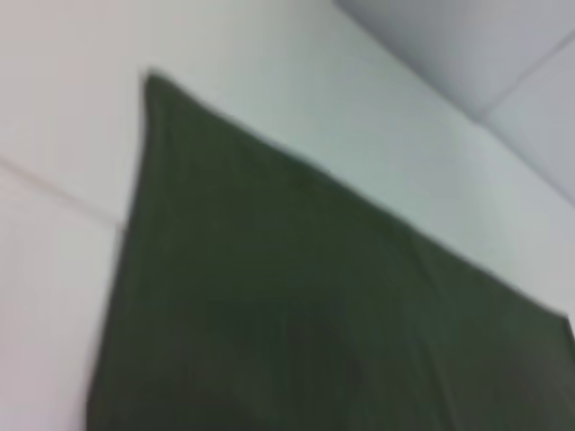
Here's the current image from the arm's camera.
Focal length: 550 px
the shirt at (296,306) distance to camera - 337 mm.
the point at (236,184) distance from lens - 369 mm.
farther-by the point at (341,182) vs the point at (255,201) - 95 mm.
